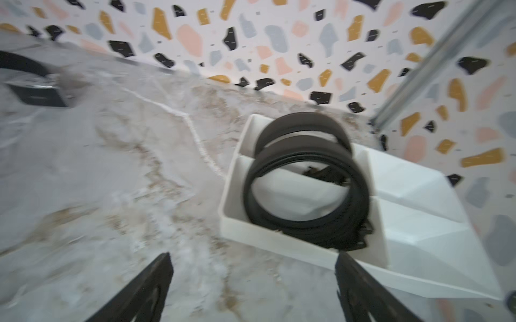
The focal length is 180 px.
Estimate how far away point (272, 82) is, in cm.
45.1
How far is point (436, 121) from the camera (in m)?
0.361
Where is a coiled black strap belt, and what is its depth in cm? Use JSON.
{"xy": [337, 230], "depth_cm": 22.6}
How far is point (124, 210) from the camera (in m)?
0.243
